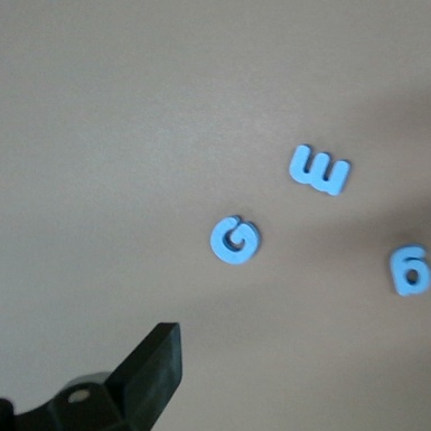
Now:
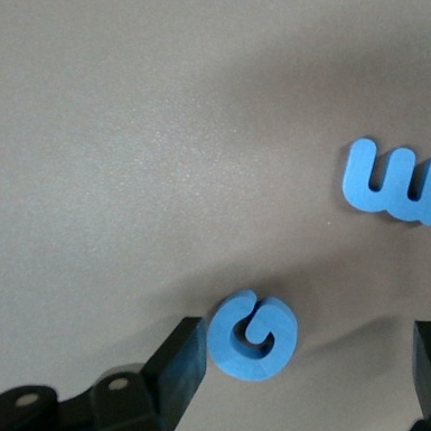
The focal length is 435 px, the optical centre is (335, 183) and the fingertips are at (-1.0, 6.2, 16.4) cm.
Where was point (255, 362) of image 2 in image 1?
[233, 253]
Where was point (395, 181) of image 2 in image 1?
[317, 169]
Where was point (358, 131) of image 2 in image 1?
[303, 141]
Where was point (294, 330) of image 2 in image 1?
[256, 240]
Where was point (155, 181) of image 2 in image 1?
[196, 152]
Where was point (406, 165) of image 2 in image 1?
[324, 162]
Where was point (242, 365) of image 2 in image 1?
[227, 254]
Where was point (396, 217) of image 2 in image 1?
[315, 188]
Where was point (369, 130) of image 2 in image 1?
[308, 141]
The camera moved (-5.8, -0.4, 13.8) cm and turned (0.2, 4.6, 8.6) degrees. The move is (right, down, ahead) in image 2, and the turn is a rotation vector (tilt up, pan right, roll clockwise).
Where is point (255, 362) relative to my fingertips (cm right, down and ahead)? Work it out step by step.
Same point in image 1: (233, 253)
Lens distortion: small
Corrected for the turn = (233, 253) rotated by (-0.2, -4.6, -8.6) degrees = (208, 274)
Disparity in y = 274 - 362 = -88 px
Pixels from centre = 274 - 183 = 91 px
Depth = (focal length × move down - pixels from centre × move ahead) / disparity = (435 × (-0.4) - 91 × 13.8) / (-88) = (-174 - 1255.8) / (-88) = -1429.8 / (-88) = 16.2 cm
Right of the camera = (x - centre x) × depth / focal length = (255 - 335) × 16.2 / 435 = -3.0 cm
Down from the camera = (y - centre y) × depth / focal length = (362 - 183) × 16.2 / 435 = 6.7 cm
From the fingertips = (right, down, depth) - fingertips = (-3.0, 6.7, 16.2) - (-1.0, 6.2, 16.4) = (-2.0, 0.5, -0.2) cm
Between the fingers? yes
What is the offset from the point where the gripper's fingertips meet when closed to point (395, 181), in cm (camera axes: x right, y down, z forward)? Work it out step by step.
Same point in image 1: (317, 169)
Lens distortion: small
Corrected for the turn = (317, 169) rotated by (-0.2, -4.6, -8.6) degrees = (280, 176)
Disparity in x = 280 - 395 = -115 px
Pixels from centre = 280 - 335 = -55 px
Depth = (focal length × move right - pixels from centre × move ahead) / disparity = (435 × (-5.8) - (-55) × 13.8) / (-115) = (-2523 - (-759)) / (-115) = -1764 / (-115) = 15.3 cm
Right of the camera = (x - centre x) × depth / focal length = (395 - 335) × 15.3 / 435 = 2.1 cm
Down from the camera = (y - centre y) × depth / focal length = (181 - 183) × 15.3 / 435 = -0.1 cm
From the fingertips = (right, down, depth) - fingertips = (2.1, -0.1, 15.3) - (-1.0, 6.2, 16.4) = (3.1, -6.3, -1.1) cm
Between the fingers? no
